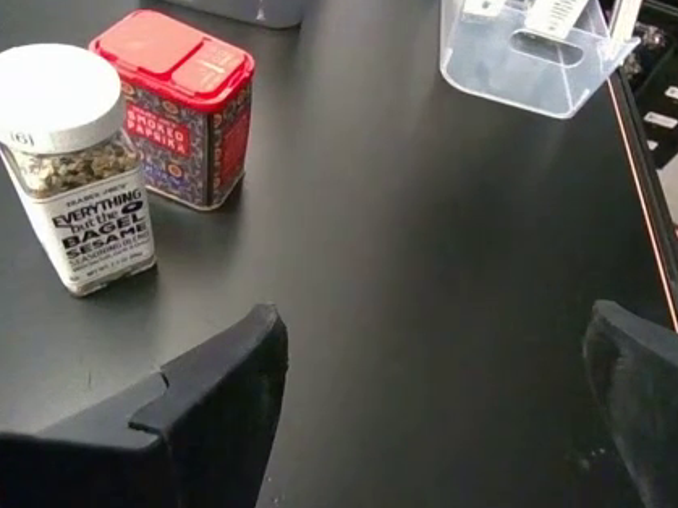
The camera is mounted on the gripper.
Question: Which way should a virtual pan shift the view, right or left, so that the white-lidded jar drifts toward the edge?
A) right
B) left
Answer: A

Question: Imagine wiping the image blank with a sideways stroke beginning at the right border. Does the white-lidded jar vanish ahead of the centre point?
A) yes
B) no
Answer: B

